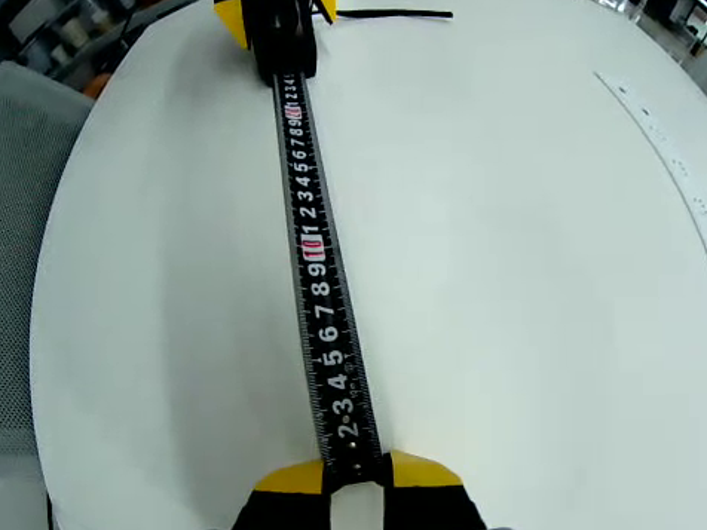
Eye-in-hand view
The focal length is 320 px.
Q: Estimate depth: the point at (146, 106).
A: Around 23.0 cm.
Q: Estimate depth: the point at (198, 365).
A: Around 13.6 cm.
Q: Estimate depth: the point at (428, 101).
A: Around 19.0 cm.
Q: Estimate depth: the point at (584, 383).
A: Around 11.8 cm.
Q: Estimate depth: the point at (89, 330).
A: Around 14.8 cm.
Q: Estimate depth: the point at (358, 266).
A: Around 14.8 cm.
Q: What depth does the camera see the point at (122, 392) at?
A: Around 13.2 cm.
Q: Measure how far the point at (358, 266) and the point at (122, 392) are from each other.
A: Around 15.1 cm.
